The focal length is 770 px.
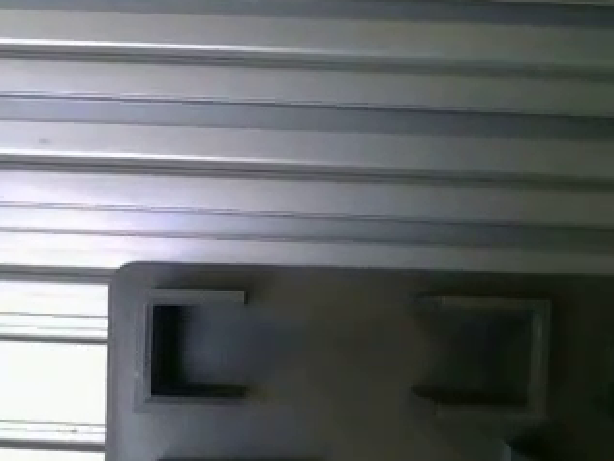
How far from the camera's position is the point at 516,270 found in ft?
0.939

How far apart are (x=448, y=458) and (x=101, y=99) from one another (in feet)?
0.586

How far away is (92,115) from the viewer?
277mm

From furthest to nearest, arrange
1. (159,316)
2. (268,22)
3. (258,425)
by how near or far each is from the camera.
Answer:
(268,22)
(258,425)
(159,316)

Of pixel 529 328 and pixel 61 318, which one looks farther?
pixel 61 318

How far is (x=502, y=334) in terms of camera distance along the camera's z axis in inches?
10.47

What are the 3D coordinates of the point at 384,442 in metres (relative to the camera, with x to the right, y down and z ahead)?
(0.027, 0.075, 0.270)

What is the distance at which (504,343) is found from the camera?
0.264 meters

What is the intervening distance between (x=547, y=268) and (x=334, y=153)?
0.285 feet

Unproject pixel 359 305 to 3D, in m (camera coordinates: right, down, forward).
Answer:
(0.018, 0.027, 0.274)

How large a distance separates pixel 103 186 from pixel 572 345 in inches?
6.96

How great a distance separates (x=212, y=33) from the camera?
284 mm

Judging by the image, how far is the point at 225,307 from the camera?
268mm

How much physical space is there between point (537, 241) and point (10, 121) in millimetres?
195

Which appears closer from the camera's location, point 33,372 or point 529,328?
point 529,328

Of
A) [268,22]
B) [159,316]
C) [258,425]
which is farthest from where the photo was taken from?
[268,22]

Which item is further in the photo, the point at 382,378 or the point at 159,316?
the point at 382,378

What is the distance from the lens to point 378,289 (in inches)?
10.83

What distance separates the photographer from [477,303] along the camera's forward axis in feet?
0.795

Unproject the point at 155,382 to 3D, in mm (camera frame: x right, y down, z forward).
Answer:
(-48, 48, 235)

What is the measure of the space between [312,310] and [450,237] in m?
0.057

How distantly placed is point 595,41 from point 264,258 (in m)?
0.142

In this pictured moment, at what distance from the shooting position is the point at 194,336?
26.6 cm
